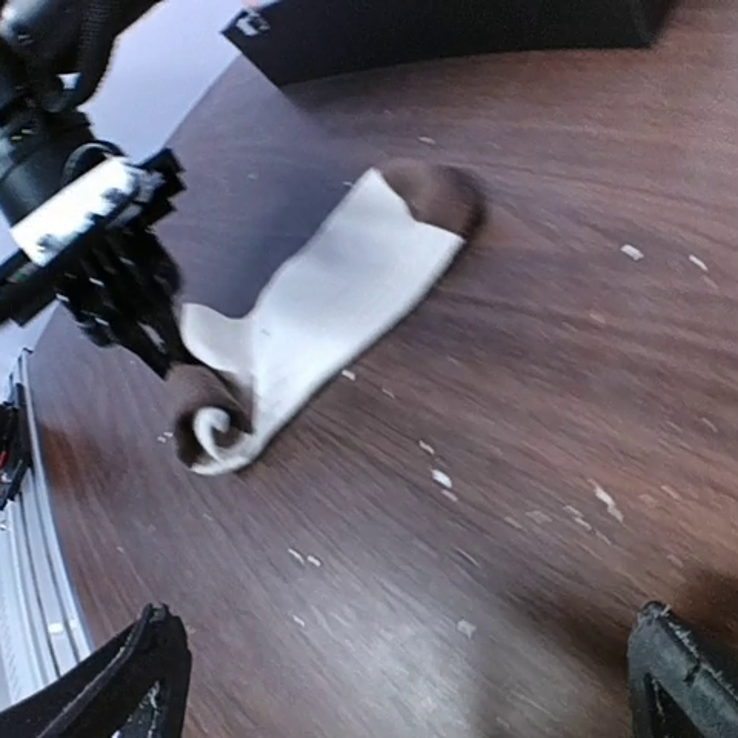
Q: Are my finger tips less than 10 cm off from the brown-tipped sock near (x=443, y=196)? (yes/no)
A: No.
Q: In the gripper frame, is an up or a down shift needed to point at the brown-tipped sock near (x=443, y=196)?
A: Up.
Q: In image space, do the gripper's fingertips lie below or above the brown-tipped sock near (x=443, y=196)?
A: Below.
